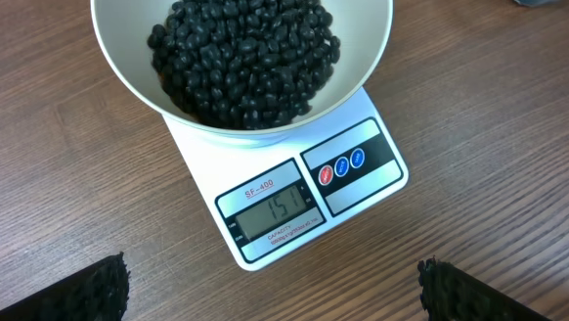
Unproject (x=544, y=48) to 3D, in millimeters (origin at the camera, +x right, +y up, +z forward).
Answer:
(251, 108, 306)

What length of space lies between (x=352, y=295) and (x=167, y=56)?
226mm

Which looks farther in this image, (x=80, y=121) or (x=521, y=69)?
(x=521, y=69)

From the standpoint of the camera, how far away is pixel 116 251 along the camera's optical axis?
24.4cm

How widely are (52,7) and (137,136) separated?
14.3 cm

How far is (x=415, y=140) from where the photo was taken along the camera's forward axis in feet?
0.914

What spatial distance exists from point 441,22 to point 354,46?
147 mm

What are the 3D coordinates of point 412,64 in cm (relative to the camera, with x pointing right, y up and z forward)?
(11.7, 8.9, 29.2)

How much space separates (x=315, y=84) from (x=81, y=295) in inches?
7.59

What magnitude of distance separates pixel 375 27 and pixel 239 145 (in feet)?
0.403

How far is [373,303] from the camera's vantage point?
0.251m

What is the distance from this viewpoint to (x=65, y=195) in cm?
24.8

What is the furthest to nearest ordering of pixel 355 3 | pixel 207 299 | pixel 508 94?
pixel 508 94, pixel 207 299, pixel 355 3

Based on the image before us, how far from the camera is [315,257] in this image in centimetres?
25.4

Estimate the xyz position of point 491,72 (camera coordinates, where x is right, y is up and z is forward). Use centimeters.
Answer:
(19.4, 8.2, 29.7)

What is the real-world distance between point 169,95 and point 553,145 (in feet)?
1.093

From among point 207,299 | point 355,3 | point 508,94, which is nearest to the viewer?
point 355,3

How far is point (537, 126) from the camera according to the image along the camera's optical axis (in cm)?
29.0

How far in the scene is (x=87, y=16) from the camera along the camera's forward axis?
278 millimetres

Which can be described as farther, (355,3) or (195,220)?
(195,220)

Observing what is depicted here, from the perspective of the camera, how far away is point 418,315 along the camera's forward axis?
251 mm

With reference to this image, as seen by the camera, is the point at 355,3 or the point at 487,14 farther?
the point at 487,14

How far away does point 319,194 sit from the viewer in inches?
9.66
